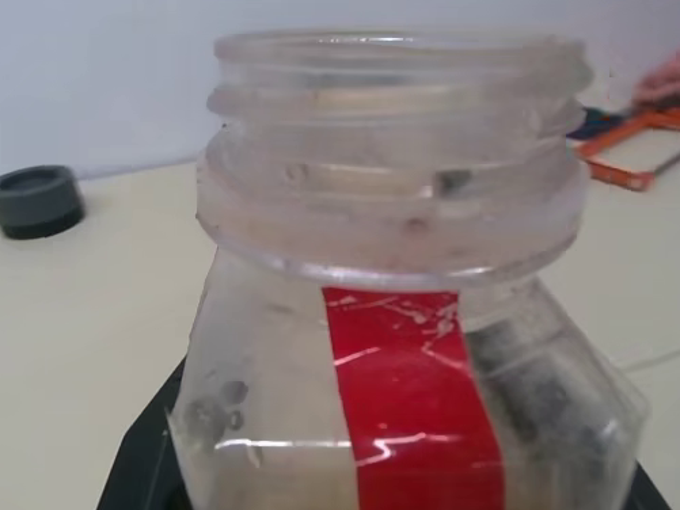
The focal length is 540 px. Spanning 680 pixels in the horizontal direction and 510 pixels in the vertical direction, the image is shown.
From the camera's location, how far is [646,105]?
571 mm

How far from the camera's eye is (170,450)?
6.5cm

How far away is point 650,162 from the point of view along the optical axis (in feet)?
1.49

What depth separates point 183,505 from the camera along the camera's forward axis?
6.1 cm

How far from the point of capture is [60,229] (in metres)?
0.38

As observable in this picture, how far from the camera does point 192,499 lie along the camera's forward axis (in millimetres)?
63

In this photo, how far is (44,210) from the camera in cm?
37.2
